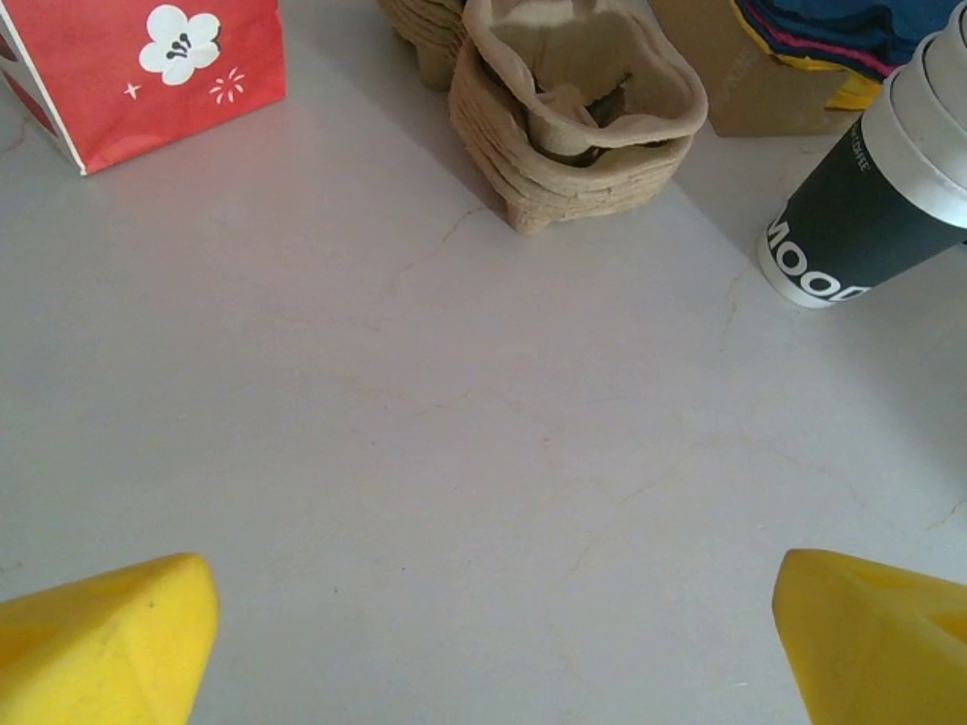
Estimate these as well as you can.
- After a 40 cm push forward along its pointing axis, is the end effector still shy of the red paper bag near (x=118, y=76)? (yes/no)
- No.
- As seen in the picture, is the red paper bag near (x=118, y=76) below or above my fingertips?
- Above.
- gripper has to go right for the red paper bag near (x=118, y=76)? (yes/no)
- No.
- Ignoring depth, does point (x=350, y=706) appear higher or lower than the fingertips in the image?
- Lower.
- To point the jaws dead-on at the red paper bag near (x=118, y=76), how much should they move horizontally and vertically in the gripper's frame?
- Left: 15.3 cm, up: 7.3 cm.
